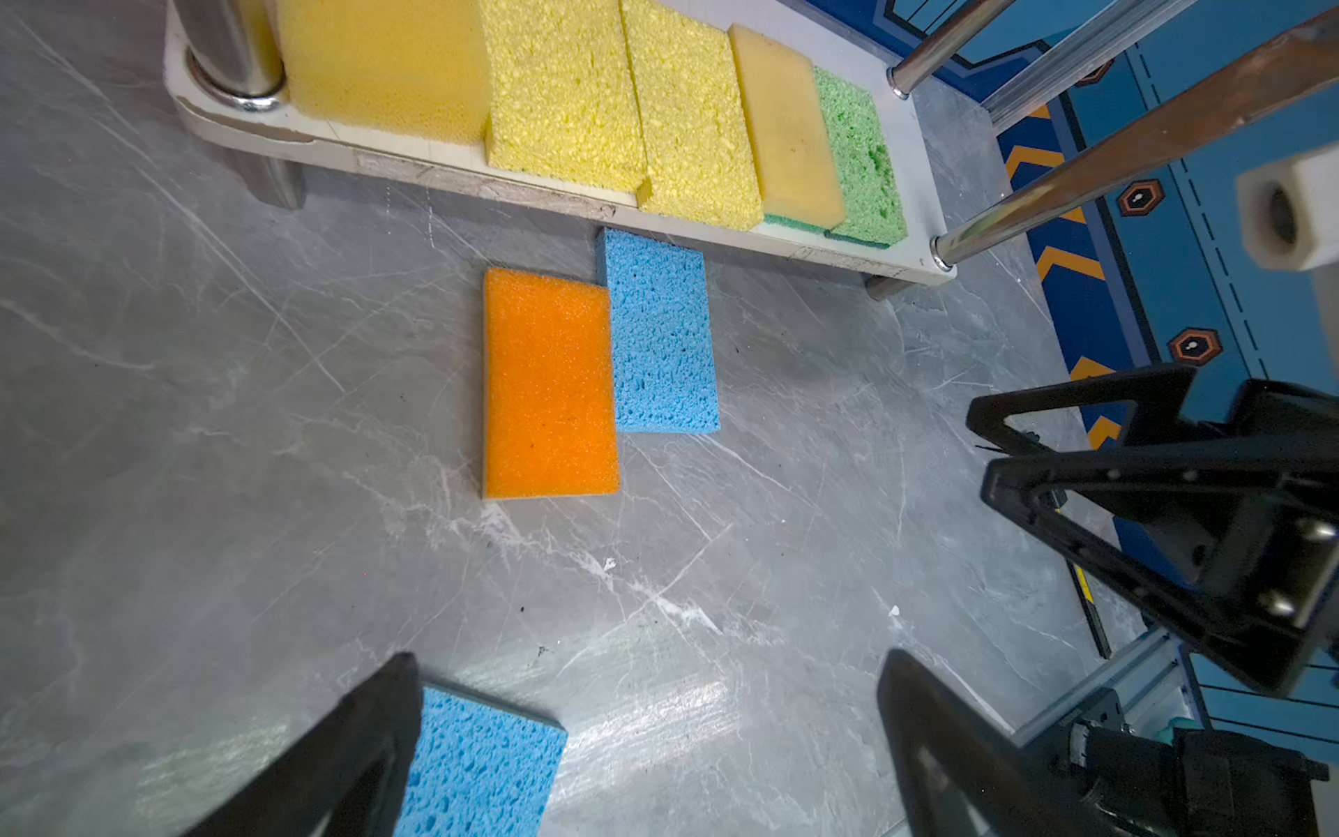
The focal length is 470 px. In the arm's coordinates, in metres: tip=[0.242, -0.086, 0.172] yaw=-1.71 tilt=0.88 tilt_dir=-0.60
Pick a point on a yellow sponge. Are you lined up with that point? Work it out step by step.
Yellow sponge: pixel (383, 65)
Where the gripper would land if lowered straight down: (490, 613)
Gap right in the picture ≈ -0.073 m
Gap up in the picture ≈ 0.187 m
Picture right, in the arm's axes = (cos(yaw), sin(yaw)) = (cos(-1.71), sin(-1.71)) = (-0.139, -0.990)
Picture up, in the arm's axes = (-sin(yaw), cos(yaw)) = (0.990, -0.139)
Move = gap right × picture right + gap up × picture up = -0.073 × (-0.139, -0.990) + 0.187 × (0.990, -0.139) = (0.195, 0.046) m
New position = tip + move = (0.242, -0.086) + (0.195, 0.046) = (0.437, -0.040) m
Length of the move = √(0.195² + 0.046²) = 0.200 m
Lined up (within 0.02 m)? 0.200 ≥ 0.02, so no
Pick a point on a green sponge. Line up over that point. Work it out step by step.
Green sponge: pixel (876, 224)
Where the gripper would land if lowered straight down: (490, 613)
Gap right in the picture ≈ 0.218 m
Gap up in the picture ≈ 0.230 m
Picture right, in the arm's axes = (cos(yaw), sin(yaw)) = (cos(-1.71), sin(-1.71)) = (-0.139, -0.990)
Picture up, in the arm's axes = (-sin(yaw), cos(yaw)) = (0.990, -0.139)
Move = gap right × picture right + gap up × picture up = 0.218 × (-0.139, -0.990) + 0.230 × (0.990, -0.139) = (0.197, -0.248) m
New position = tip + move = (0.242, -0.086) + (0.197, -0.248) = (0.439, -0.334) m
Length of the move = √(0.197² + (-0.248)²) = 0.317 m
Lined up already (within 0.02 m)? 0.317 ≥ 0.02, so no
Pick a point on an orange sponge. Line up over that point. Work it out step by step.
Orange sponge: pixel (551, 443)
Where the gripper would land if lowered straight down: (490, 613)
Gap right in the picture ≈ 0.018 m
Gap up in the picture ≈ 0.077 m
Picture right, in the arm's axes = (cos(yaw), sin(yaw)) = (cos(-1.71), sin(-1.71)) = (-0.139, -0.990)
Picture up, in the arm's axes = (-sin(yaw), cos(yaw)) = (0.990, -0.139)
Move = gap right × picture right + gap up × picture up = 0.018 × (-0.139, -0.990) + 0.077 × (0.990, -0.139) = (0.074, -0.029) m
New position = tip + move = (0.242, -0.086) + (0.074, -0.029) = (0.316, -0.115) m
Length of the move = √(0.074² + (-0.029)²) = 0.079 m
Lined up already (within 0.02 m)? 0.079 ≥ 0.02, so no
